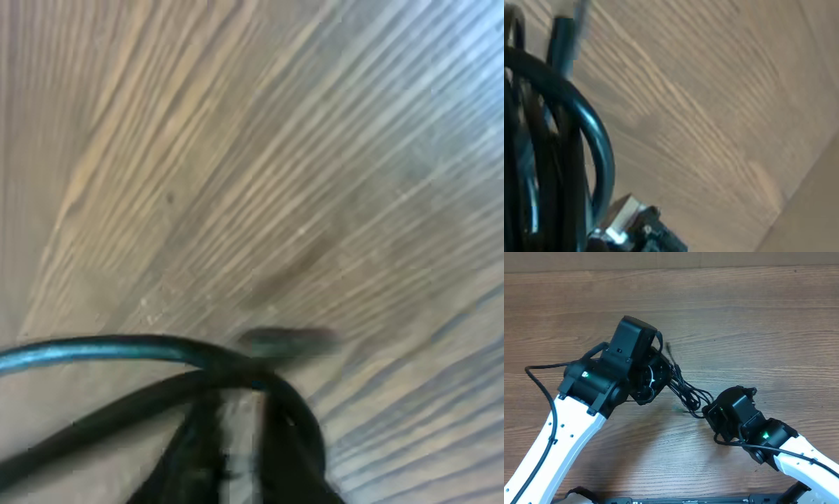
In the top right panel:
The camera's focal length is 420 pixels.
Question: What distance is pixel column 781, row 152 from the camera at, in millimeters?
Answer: Close to 804 millimeters.

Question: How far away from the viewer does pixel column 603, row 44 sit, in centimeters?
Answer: Around 40.3 centimeters.

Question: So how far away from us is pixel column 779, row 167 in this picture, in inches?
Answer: Estimated at 32.6 inches.

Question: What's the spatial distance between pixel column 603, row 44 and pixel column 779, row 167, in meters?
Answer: The distance is about 0.518 meters.

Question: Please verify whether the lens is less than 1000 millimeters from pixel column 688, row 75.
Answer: yes

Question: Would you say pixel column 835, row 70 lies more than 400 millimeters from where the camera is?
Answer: yes

